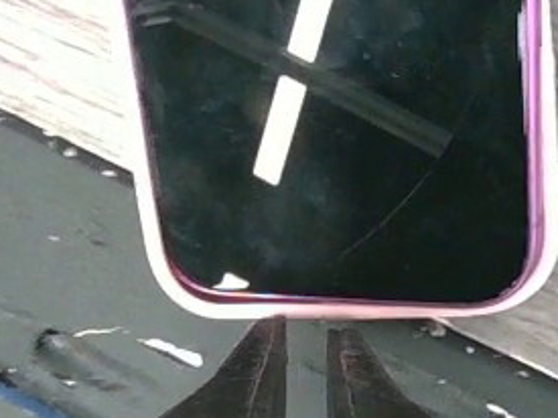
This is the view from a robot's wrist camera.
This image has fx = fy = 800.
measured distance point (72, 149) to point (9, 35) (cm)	2.6
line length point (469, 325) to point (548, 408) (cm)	2.2
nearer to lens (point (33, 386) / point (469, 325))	point (469, 325)
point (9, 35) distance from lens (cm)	16.7
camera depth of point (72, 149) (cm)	16.7
